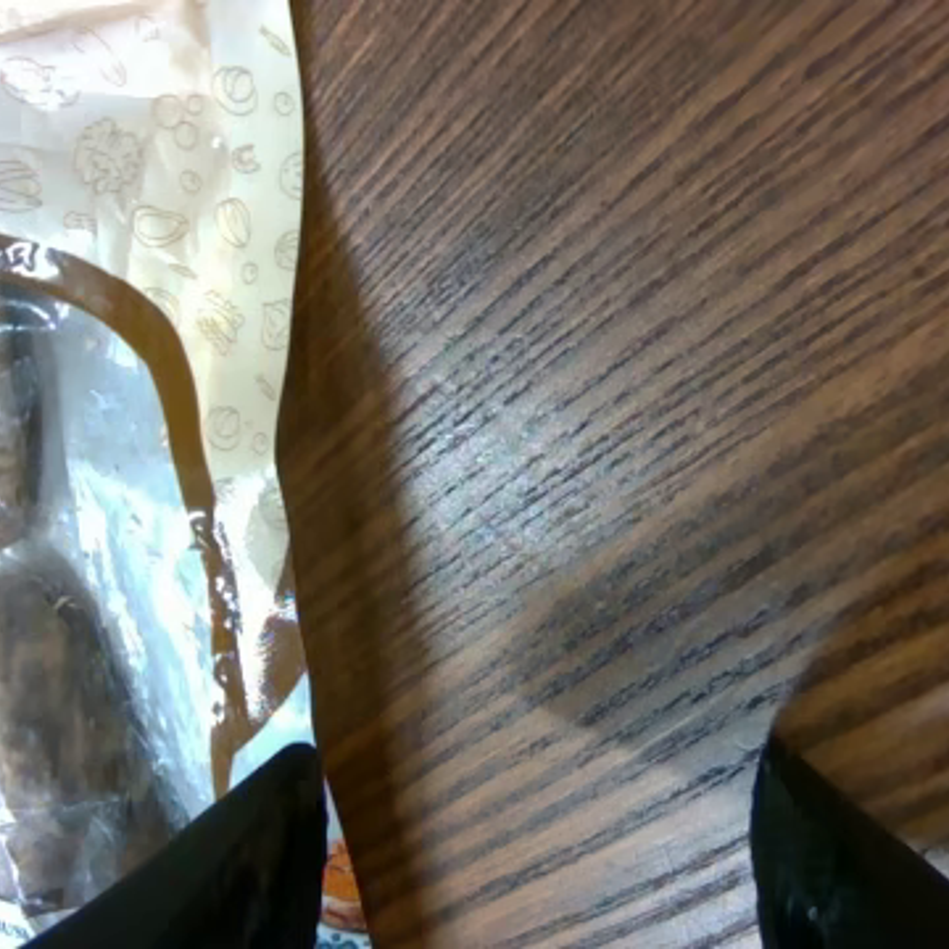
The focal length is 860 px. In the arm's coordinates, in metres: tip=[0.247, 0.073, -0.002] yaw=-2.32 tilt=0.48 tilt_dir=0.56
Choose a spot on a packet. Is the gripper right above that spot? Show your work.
Packet: at (6, 170)
Where the gripper would land: (586, 725)
Error right in the image ≈ -0.069 m
Error up in the image ≈ 0.065 m
Image right, in the arm's axes = (cos(yaw), sin(yaw)) = (cos(-2.32), sin(-2.32)) = (-0.681, -0.732)
Image up, in the arm's axes = (-sin(yaw), cos(yaw)) = (0.732, -0.681)
Move = error right × image right + error up × image up = -0.069 × (-0.681, -0.732) + 0.065 × (0.732, -0.681) = (0.095, 0.006) m
Goal = tip + move = (0.247, 0.073) + (0.095, 0.006) = (0.342, 0.079) m
Distance to move = √(0.095² + 0.006²) = 0.095 m
Lined up (within 0.02 m)? 0.095 ≥ 0.02, so no
